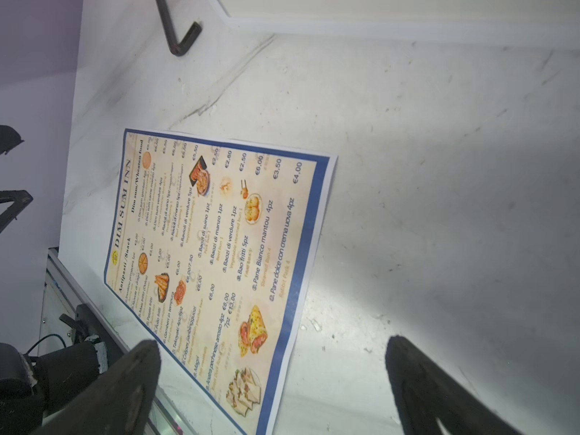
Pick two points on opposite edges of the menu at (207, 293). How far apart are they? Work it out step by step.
Real span ≈ 20.2 cm
Opposite edges: (195, 381), (230, 141)
Span in pixels = √((230 − 195)² + (381 − 141)²) = 243 px
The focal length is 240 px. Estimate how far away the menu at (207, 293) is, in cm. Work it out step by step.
Distance from the camera = focal length × real span ÷ span in pixels = 240 × 20.2 ÷ 243 = 20.0 cm
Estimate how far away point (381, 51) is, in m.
0.138
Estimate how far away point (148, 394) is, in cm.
8.9
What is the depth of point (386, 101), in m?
0.136
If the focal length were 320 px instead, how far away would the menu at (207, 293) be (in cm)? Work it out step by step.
Distance from the camera = focal length × real span ÷ span in pixels = 320 × 20.2 ÷ 243 = 26.6 cm
